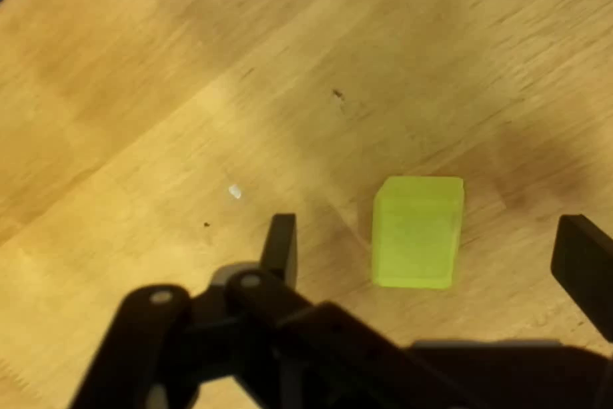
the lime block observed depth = 16.3 cm
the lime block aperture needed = 2.9 cm
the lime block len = 4.2 cm
